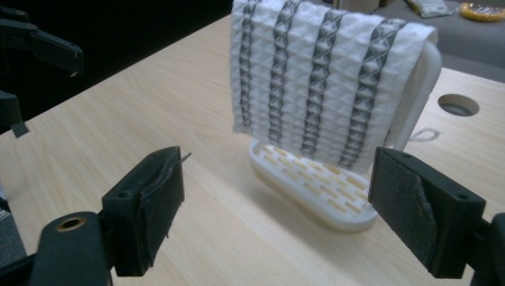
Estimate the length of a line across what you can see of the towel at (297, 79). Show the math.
Physical span ≈ 13.8 cm
Opposite edges: (231, 67), (407, 101)
Span in the image = √((407 − 231)² + (101 − 67)²) = 179 px
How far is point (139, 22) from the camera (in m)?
1.106
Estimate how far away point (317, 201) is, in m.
0.263
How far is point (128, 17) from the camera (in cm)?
105.9
